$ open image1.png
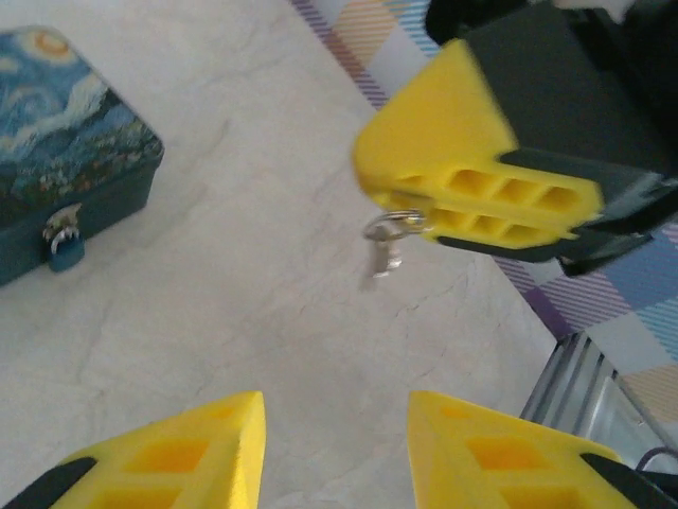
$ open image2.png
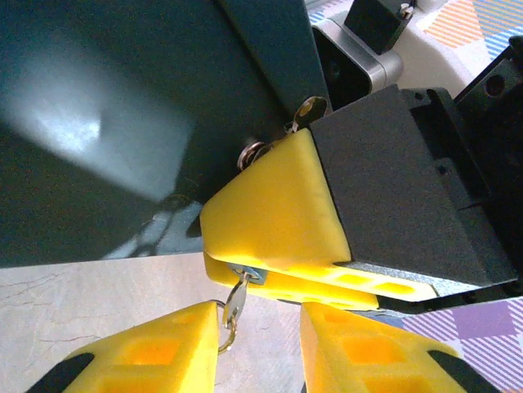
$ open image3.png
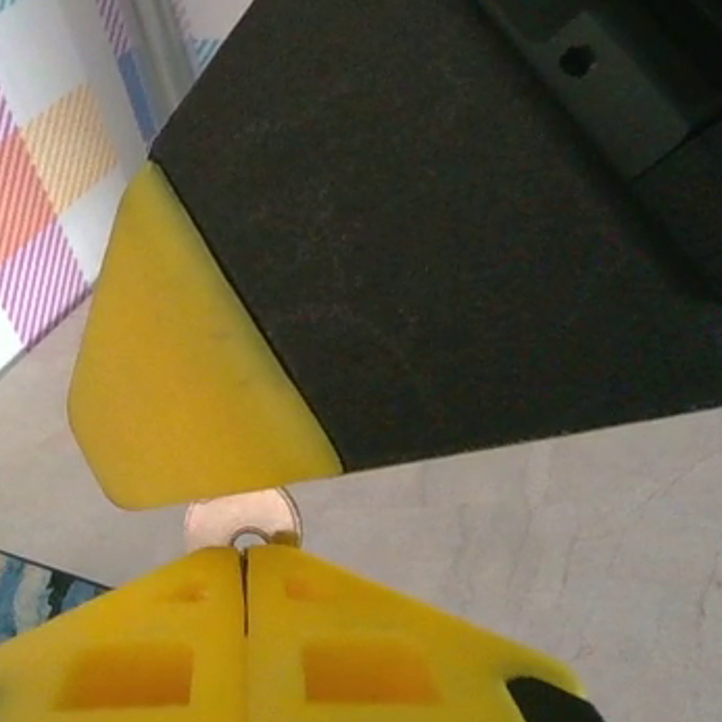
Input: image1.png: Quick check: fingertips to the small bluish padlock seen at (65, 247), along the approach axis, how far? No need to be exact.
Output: Moving straight along its axis, the tool tip reaches the level of the small bluish padlock seen at (65, 247) after 192 mm.
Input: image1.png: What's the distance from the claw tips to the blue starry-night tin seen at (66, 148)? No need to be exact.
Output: From the end effector fingertips to the blue starry-night tin seen at (66, 148) it is 269 mm.
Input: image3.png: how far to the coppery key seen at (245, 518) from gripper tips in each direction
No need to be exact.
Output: Seen from the gripper's frame, the fingertips reach the coppery key seen at (245, 518) by moving 0 mm to the left, 7 mm up and 5 mm forward.
